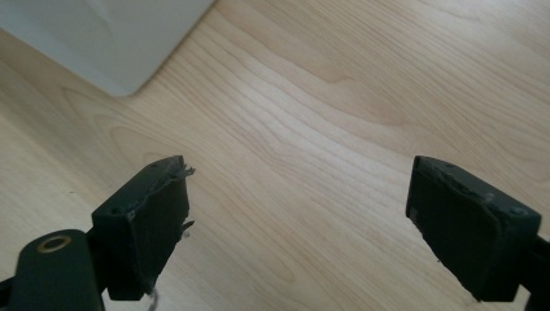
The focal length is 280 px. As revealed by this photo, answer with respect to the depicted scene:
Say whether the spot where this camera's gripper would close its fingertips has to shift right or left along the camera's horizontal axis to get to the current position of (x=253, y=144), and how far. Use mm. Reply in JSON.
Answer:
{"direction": "left", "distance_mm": 23}

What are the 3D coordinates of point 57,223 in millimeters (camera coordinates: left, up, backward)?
(138, -44, -178)

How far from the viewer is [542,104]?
193mm

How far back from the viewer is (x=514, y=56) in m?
0.20

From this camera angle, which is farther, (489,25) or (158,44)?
(489,25)

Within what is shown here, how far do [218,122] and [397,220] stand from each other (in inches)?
5.24

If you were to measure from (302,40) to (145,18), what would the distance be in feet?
0.33

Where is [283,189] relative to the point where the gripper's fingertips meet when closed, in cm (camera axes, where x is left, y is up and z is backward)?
(0.3, -1.6, -7.0)

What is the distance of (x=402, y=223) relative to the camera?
0.589ft

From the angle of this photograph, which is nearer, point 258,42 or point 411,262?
point 411,262

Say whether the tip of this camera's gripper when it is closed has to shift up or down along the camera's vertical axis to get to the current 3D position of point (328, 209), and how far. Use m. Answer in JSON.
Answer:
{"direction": "down", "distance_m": 0.028}

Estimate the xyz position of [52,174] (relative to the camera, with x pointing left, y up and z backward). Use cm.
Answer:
(14.5, -1.3, -18.3)

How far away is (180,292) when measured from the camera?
0.564ft

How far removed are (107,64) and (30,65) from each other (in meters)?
0.09

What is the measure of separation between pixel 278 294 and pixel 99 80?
0.17 m

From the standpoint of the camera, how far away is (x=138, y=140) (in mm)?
187

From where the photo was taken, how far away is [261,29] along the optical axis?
0.657 ft

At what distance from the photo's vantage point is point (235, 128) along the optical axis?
189 mm

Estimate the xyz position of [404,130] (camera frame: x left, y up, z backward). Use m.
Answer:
(-0.087, 0.017, -0.189)

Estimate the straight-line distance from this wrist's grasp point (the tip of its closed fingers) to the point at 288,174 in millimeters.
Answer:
72

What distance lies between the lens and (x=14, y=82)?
19.2 cm

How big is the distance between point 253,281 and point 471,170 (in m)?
0.16

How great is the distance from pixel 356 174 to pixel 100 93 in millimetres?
181

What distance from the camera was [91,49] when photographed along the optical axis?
0.455ft
